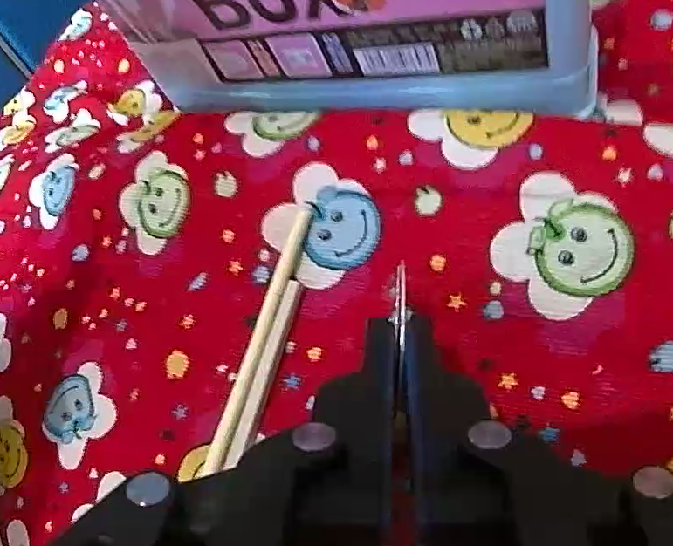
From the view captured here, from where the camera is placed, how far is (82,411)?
17.6 centimetres

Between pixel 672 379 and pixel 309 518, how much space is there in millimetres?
93

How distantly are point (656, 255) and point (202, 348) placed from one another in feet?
0.450

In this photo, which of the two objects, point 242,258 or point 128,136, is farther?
point 128,136

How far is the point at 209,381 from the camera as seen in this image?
0.162 meters

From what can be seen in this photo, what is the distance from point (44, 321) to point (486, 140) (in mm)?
188

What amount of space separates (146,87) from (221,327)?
0.558 ft

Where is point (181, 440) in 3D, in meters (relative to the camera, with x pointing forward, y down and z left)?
(0.157, 0.053, 0.049)

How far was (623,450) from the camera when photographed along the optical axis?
0.360 ft

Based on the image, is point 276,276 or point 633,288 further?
point 276,276

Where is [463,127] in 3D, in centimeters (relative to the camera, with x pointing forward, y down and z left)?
(15.7, -4.4, -3.9)

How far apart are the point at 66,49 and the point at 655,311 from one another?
393 millimetres

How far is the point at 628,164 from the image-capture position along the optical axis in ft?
0.428

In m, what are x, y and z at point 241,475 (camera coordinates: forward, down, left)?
(0.076, 0.031, 0.015)

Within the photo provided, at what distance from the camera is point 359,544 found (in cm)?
7.2

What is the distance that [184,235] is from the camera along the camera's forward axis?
189mm

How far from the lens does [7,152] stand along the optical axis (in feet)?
0.935

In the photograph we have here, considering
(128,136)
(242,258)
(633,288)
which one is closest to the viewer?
(633,288)

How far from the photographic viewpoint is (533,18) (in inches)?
5.15

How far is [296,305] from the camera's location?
16.3cm

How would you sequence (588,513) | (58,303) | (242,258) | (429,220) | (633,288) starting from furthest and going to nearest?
(58,303) → (242,258) → (429,220) → (633,288) → (588,513)

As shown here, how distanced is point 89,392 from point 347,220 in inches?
4.46
